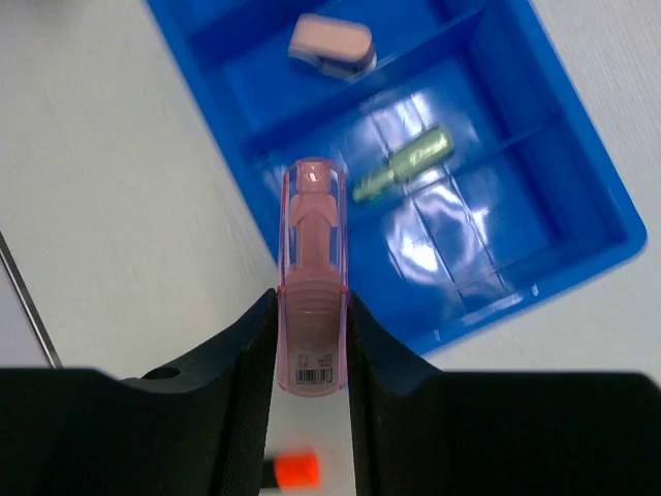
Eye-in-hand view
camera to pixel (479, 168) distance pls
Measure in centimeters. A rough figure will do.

The distance between the lens and pixel (479, 168) is 30 cm.

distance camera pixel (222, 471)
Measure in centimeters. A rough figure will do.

Pixel (222, 471) lies at roughly 7 cm from the camera.

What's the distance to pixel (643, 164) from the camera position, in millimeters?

Relative to the camera, pixel (643, 164) sits at a depth of 293 mm.

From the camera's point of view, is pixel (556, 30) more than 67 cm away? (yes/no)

No

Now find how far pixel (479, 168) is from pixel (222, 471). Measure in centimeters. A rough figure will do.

The distance separating pixel (222, 471) and pixel (479, 168) is roughly 29 cm.

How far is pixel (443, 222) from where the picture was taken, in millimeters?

In this image, the depth of pixel (443, 222) is roughly 311 mm.

